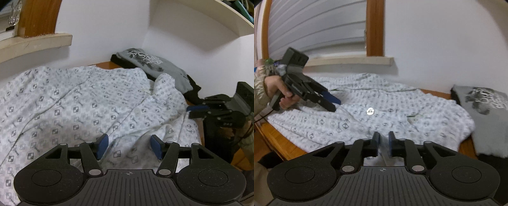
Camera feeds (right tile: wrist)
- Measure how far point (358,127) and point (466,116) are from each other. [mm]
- about 195 millimeters
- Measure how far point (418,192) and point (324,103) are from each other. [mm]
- about 254 millimeters
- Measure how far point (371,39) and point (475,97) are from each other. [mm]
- about 424 millimeters
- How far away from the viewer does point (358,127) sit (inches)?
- about 7.9 inches
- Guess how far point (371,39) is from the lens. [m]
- about 0.407 meters
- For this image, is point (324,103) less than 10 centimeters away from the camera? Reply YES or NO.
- NO
